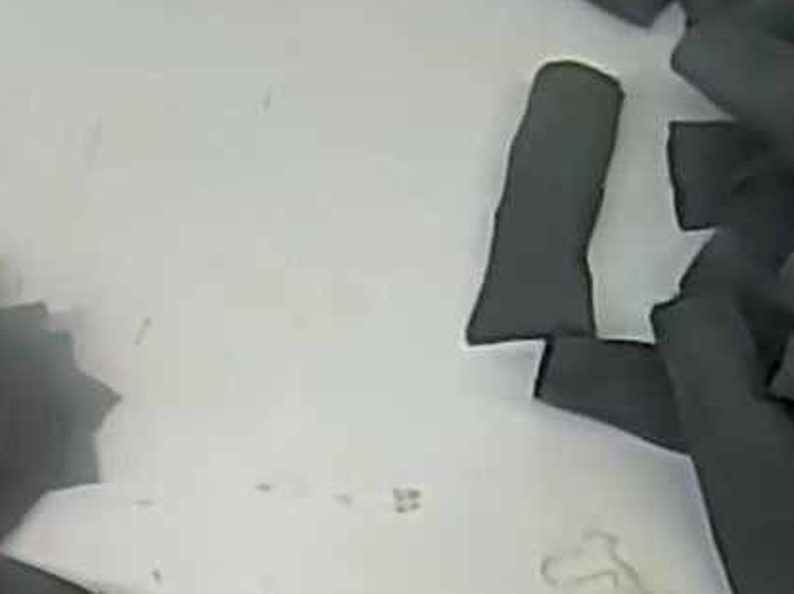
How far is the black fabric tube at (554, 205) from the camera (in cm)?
49.0
